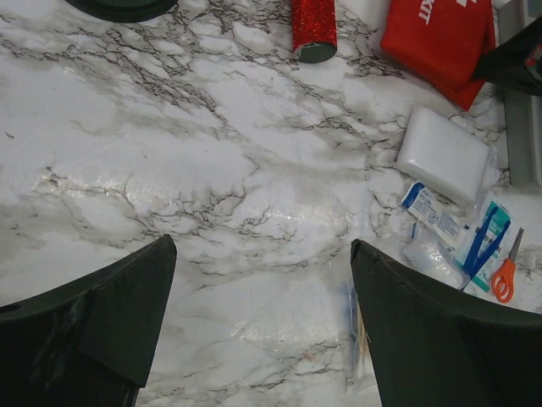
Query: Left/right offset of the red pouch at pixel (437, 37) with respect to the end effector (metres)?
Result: right: 0.172 metres
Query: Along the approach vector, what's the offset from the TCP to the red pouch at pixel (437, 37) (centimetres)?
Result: ~26.2 centimetres
